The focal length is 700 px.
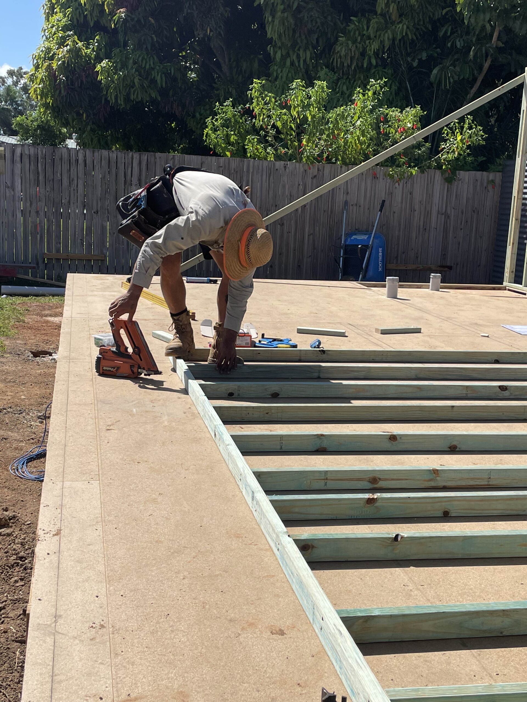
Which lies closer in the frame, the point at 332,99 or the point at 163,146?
the point at 332,99

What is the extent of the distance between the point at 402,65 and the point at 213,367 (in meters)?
12.6

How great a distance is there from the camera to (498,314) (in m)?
7.96

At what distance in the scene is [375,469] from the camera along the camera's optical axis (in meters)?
3.15

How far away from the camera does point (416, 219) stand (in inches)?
500

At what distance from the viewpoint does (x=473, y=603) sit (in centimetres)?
217

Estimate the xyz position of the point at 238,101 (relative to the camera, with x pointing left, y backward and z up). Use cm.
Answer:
(57, -1565, 562)

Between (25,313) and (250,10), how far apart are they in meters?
10.5

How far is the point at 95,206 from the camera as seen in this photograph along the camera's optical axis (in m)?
11.5

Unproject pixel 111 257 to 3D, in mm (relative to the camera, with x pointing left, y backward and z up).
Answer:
(2545, -11656, 1561)

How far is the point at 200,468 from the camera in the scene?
3.13m

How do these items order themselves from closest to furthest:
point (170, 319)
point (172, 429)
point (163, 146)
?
point (172, 429), point (170, 319), point (163, 146)

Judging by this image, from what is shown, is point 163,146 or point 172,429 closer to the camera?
point 172,429

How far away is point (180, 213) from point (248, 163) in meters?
7.40

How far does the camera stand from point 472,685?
1.78 metres

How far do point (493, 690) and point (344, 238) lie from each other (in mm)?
10741

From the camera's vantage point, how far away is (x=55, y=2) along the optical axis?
15.6m

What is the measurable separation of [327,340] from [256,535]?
3645mm

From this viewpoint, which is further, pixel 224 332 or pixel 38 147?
pixel 38 147

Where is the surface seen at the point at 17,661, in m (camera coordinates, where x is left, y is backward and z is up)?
(0.87, -2.46, -1.10)

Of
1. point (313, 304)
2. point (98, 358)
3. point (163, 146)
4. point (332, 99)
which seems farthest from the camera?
point (163, 146)

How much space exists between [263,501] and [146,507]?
1.56 feet

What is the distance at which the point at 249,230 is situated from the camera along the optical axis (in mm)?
4395
